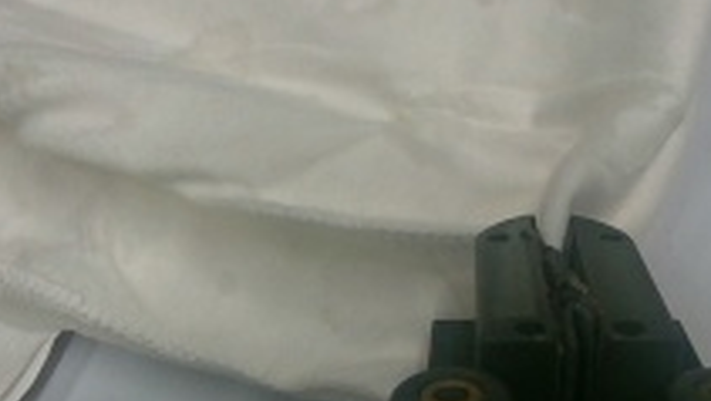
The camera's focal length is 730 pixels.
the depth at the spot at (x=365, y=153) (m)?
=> I'd estimate 0.101 m.
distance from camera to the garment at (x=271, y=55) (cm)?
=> 11.6 cm, roughly.
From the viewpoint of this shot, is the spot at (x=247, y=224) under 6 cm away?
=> no
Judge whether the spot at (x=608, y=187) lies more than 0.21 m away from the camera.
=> no
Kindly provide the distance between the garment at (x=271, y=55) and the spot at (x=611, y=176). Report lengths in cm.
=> 5.4 cm
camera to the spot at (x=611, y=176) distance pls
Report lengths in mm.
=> Estimated at 94 mm.
